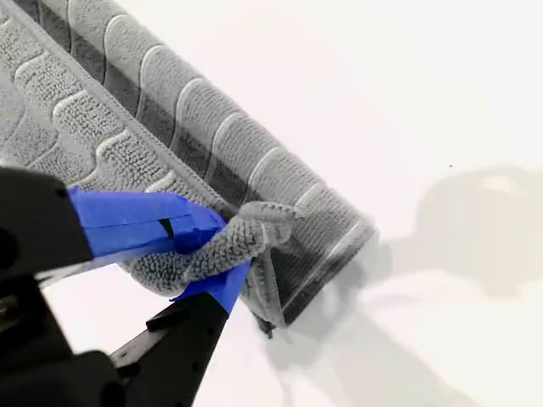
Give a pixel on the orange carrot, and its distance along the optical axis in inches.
not found
Pick the nearer of the table near column 407, row 76 and the surface at column 324, row 297.
the table near column 407, row 76
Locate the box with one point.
can't see any box
Tell me the distance from the viewpoint to the surface at column 355, row 101.
6.7 inches
